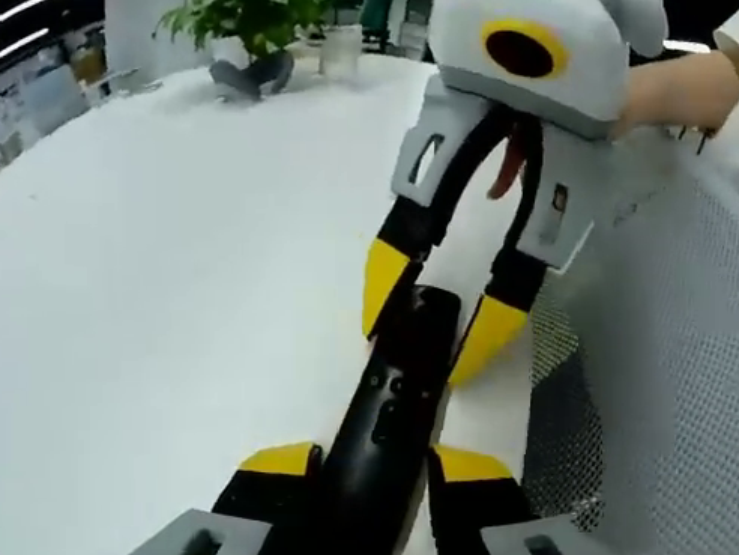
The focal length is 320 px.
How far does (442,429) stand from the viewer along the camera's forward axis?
14.8cm

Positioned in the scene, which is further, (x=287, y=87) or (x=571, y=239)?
(x=287, y=87)

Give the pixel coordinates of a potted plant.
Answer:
(250,23)

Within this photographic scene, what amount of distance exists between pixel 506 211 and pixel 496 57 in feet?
0.812

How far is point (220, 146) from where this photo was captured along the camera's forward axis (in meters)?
0.340

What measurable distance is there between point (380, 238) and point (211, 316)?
114 millimetres

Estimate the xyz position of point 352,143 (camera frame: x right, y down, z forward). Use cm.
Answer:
(-2.2, -16.5, 36.7)

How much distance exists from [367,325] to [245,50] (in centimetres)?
60.9

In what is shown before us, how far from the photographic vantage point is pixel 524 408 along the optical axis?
15.8 centimetres

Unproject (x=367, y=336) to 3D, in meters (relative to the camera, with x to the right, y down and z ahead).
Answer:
(-0.001, 0.032, 0.171)

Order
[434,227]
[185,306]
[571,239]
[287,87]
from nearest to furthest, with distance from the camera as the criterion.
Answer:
[571,239] → [434,227] → [185,306] → [287,87]

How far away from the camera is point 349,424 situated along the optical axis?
13.6 cm

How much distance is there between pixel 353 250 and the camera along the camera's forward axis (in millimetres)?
232

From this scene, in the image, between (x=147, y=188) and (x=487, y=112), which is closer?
(x=487, y=112)

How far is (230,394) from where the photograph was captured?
147 millimetres

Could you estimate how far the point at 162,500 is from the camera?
9.9cm

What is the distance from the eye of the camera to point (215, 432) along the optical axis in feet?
0.430

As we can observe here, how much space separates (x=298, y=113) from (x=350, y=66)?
0.839ft
